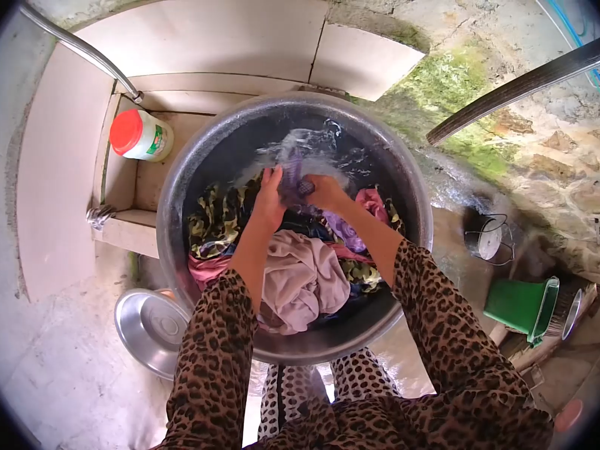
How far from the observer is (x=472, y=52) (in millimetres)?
298

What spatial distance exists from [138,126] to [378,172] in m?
0.773

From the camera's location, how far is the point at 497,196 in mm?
1061

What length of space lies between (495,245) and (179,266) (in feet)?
5.157

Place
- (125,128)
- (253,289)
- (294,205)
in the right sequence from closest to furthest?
(253,289) < (294,205) < (125,128)

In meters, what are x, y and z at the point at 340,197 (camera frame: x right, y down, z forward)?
(0.079, -0.053, 0.446)

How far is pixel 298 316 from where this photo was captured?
0.522 meters

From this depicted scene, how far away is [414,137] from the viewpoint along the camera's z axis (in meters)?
0.970

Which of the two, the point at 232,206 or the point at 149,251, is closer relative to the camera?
the point at 232,206

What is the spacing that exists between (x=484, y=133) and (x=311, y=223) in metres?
0.716

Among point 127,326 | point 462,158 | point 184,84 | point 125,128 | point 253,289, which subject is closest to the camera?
point 253,289

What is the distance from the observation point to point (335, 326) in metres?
0.611

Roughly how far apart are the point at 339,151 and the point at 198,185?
0.392m

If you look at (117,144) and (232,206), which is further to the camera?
(117,144)

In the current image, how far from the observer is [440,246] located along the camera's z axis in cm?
124.1

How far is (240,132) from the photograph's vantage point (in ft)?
1.963

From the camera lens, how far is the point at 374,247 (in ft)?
1.270

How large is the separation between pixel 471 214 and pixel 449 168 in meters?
0.366

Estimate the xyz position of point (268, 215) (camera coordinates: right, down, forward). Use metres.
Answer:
(-0.059, -0.018, 0.422)

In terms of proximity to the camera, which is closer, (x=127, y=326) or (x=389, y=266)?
(x=389, y=266)

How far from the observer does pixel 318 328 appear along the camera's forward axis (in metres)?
0.624

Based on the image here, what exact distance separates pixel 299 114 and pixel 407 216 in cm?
38.1

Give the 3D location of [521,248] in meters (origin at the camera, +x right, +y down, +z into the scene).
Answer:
(2.040, 0.265, 1.386)
